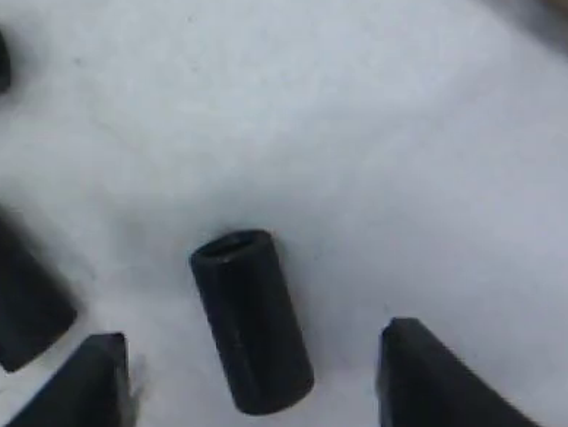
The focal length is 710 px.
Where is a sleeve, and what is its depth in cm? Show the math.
Location: (250, 319)
Edge pixels: (226, 235), (282, 410)
Apparent size = sqrt((282 - 226)^2 + (410 - 235)^2) = 184 px
Real size: about 3.7 cm
Depth = focal length * real size / apparent size = 710 * 3.7 / 184 = 14.3 cm
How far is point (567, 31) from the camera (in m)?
0.14
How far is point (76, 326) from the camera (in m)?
0.15
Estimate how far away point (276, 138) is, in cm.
14.8
